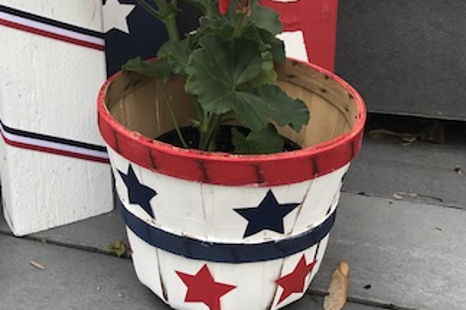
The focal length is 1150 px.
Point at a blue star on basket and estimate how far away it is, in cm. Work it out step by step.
Position in the image: (266, 215)
Endpoints: (247, 222), (299, 204)
Apparent span = √((299 − 247)² + (222 − 204)²) = 55 px
True span ≈ 5.7 cm
Depth = focal length × true span ÷ apparent span = 1150 × 5.7 ÷ 55 = 119.2 cm
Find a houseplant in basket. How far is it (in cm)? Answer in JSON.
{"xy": [212, 98], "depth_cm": 116.8}
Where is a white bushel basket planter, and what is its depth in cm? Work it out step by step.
Position in the image: (228, 196)
Endpoints: (121, 205), (341, 185)
Apparent span = √((341 − 121)² + (205 − 185)²) = 221 px
True span ≈ 23.2 cm
Depth = focal length × true span ÷ apparent span = 1150 × 23.2 ÷ 221 = 120.7 cm
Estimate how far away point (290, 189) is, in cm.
116.3
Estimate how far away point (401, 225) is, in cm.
141.4
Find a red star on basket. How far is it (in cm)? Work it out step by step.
Position in the image: (204, 289)
Endpoints: (176, 271), (220, 297)
Apparent span = √((220 − 176)² + (297 − 271)²) = 51 px
True span ≈ 5.4 cm
Depth = focal length × true span ÷ apparent span = 1150 × 5.4 ÷ 51 = 121.8 cm
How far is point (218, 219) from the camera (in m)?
1.180
